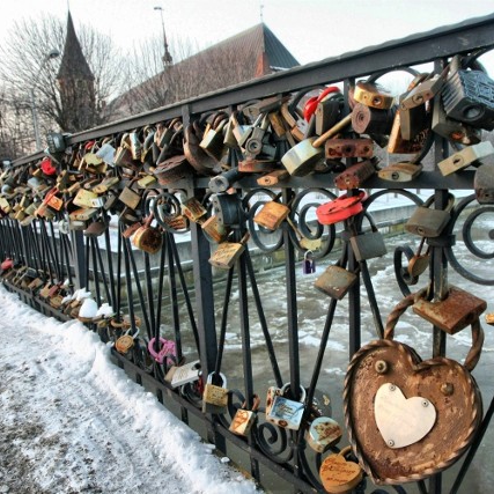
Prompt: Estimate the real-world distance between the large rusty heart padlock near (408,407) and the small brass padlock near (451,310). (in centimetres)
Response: I'd say 13.5 cm.

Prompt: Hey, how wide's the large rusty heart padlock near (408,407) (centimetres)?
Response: 17.6 cm

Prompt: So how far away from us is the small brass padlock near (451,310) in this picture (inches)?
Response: Around 25.6 in.

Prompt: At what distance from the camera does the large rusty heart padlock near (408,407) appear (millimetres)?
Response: 669 mm or so.

